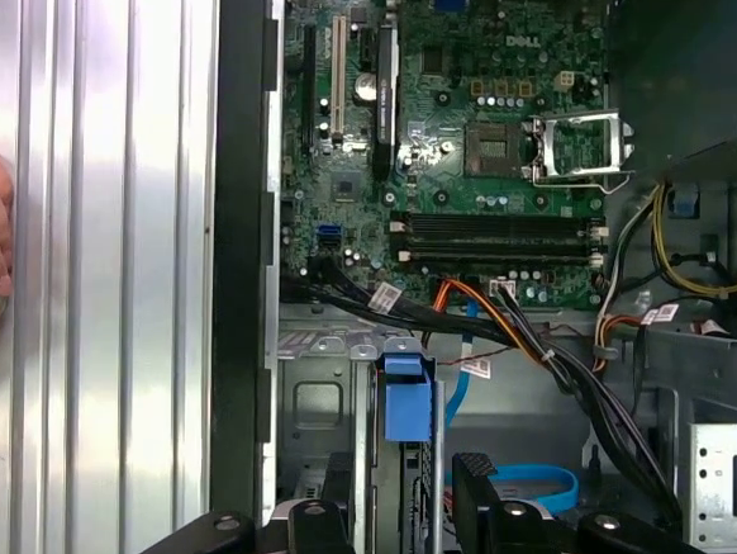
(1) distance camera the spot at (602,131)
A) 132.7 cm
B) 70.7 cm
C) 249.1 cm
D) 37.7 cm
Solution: D
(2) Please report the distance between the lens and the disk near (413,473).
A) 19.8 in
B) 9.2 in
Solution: B
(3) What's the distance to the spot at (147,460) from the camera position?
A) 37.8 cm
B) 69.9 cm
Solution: A
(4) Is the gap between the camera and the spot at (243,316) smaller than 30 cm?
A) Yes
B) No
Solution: A
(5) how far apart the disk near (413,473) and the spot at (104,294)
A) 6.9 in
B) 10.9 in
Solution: B
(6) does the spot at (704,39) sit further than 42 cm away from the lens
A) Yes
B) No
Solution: B
